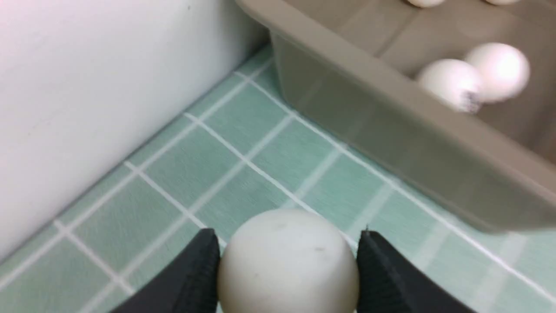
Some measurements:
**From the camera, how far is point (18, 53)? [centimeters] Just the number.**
13.4

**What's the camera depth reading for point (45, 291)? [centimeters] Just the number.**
19.0

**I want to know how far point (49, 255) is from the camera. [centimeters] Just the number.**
19.7

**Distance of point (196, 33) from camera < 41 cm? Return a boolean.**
True

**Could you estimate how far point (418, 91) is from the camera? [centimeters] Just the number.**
15.7

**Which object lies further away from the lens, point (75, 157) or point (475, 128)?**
point (75, 157)

